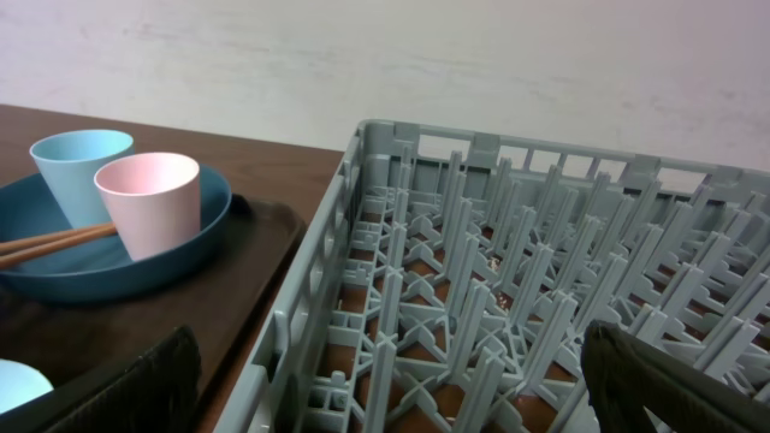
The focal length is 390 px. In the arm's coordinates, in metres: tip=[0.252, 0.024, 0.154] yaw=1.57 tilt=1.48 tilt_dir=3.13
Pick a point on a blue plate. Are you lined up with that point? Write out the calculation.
Blue plate: pixel (89, 272)
Spot straight below the gripper: below the picture
Gap right in the picture ≈ -0.194 m
Gap up in the picture ≈ 0.146 m
Picture right, in the arm's axes = (cos(yaw), sin(yaw)) = (cos(1.57), sin(1.57)) = (0.001, 1.000)
Picture up, in the arm's axes = (-sin(yaw), cos(yaw)) = (-1.000, 0.001)
Move = gap right × picture right + gap up × picture up = -0.194 × (0.001, 1.000) + 0.146 × (-1.000, 0.001) = (-0.146, -0.194) m
Target = tip + move = (0.252, 0.024) + (-0.146, -0.194) = (0.106, -0.170) m
Length of the move = √((-0.146)² + (-0.194)²) = 0.243 m
Lined up (within 0.02 m)? 0.243 ≥ 0.02, so no
